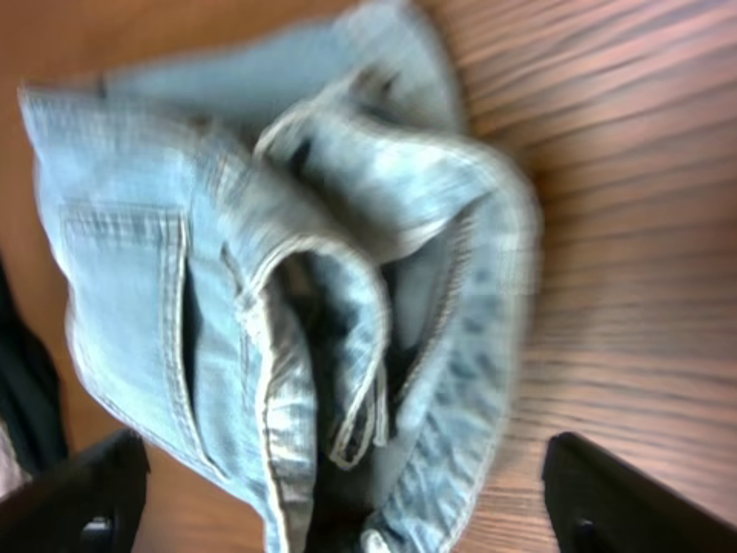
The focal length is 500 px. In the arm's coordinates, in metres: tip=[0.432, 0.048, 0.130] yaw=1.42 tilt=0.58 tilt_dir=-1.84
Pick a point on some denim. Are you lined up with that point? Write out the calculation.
Denim: at (292, 235)
Going straight down, the gripper lands at: (509, 281)
Offset right in the image ≈ -0.064 m
Offset up in the image ≈ 0.018 m
Image right, in the arm's axes = (cos(yaw), sin(yaw)) = (cos(1.42), sin(1.42)) = (0.150, 0.989)
Image up, in the arm's axes = (-sin(yaw), cos(yaw)) = (-0.989, 0.150)
Move = offset right × image right + offset up × image up = -0.064 × (0.150, 0.989) + 0.018 × (-0.989, 0.150) = (-0.027, -0.061) m
Target = tip + move = (0.432, 0.048) + (-0.027, -0.061) = (0.405, -0.013) m
Length of the move = √((-0.027)² + (-0.061)²) = 0.067 m
Lined up (within 0.02 m)? 0.067 ≥ 0.02, so no
